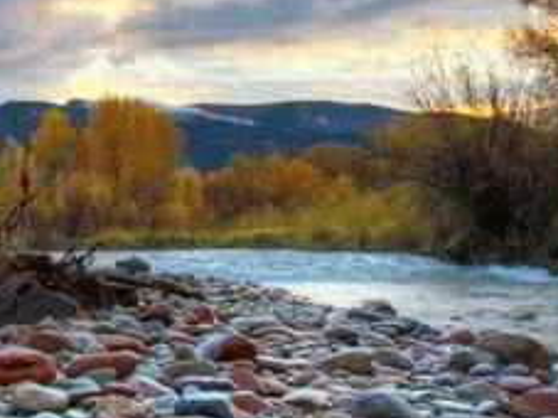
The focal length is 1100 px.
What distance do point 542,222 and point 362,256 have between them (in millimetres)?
2924

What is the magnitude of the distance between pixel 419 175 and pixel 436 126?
29.4 inches

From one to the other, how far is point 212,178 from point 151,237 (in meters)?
8.26

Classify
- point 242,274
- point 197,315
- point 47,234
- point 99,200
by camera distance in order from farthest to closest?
point 99,200, point 242,274, point 47,234, point 197,315

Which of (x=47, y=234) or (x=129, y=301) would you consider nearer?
(x=129, y=301)

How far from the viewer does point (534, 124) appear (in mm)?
16447

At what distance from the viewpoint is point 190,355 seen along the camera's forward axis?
16.6 ft

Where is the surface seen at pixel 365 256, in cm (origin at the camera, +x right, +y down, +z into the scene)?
(127, 71, 1713)

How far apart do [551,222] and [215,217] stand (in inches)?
609

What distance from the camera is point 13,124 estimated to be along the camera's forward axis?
23.0 ft

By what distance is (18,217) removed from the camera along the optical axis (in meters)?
6.16

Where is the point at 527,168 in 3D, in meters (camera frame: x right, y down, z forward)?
(3.30, -0.57, 15.56)

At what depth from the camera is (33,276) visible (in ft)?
20.6

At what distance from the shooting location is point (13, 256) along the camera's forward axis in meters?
6.26

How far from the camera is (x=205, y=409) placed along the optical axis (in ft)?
11.9

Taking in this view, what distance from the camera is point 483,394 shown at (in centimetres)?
473

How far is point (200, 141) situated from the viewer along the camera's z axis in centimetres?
6243

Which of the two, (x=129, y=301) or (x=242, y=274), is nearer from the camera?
(x=129, y=301)

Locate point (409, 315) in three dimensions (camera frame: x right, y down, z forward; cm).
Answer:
(96, 80, 866)

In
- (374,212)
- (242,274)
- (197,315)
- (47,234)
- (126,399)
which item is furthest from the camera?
(374,212)

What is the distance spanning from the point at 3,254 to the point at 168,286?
1694mm

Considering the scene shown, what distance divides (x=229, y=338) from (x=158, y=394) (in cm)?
112

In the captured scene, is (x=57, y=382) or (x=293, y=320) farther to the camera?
(x=293, y=320)
